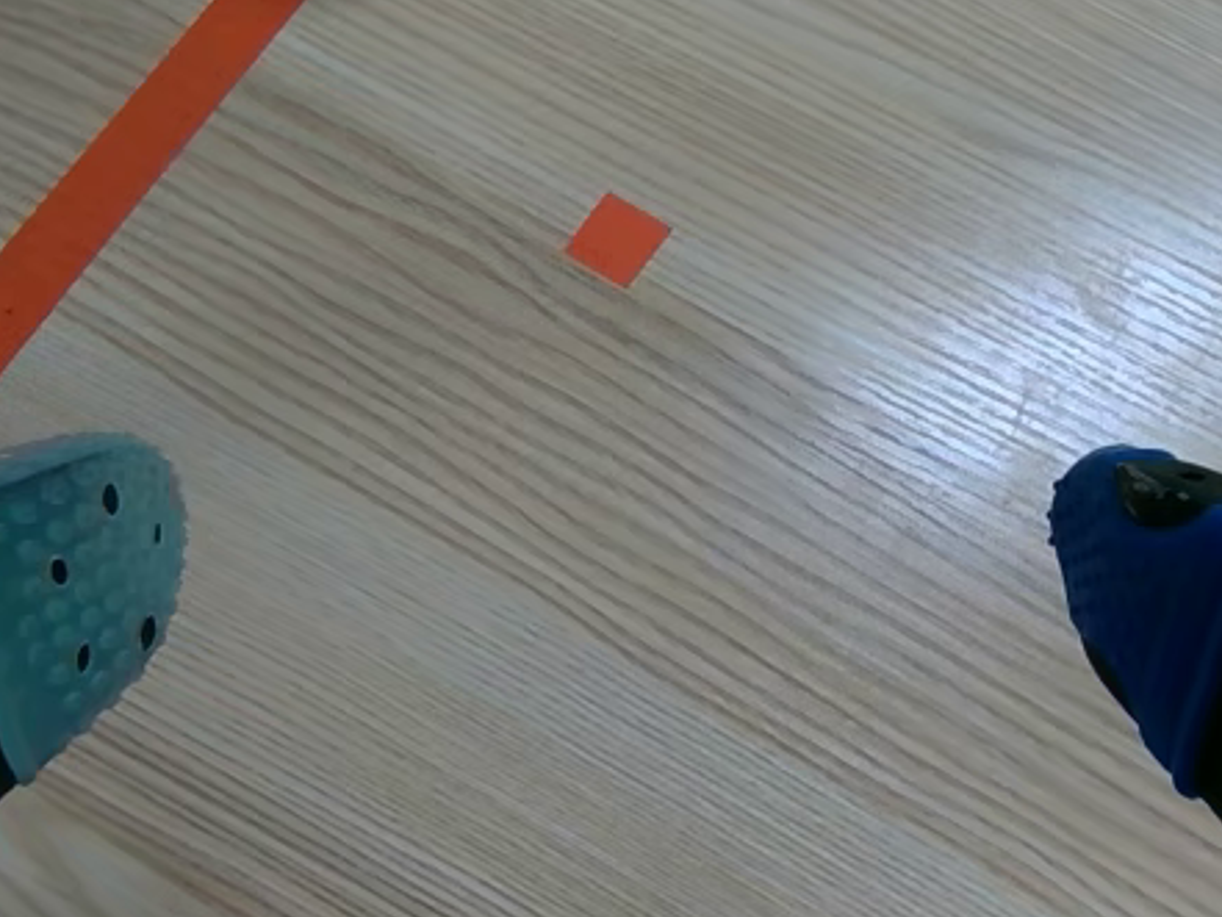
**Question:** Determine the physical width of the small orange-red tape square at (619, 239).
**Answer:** 19 millimeters

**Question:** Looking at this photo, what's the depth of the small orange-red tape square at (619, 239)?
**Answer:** 275 millimeters

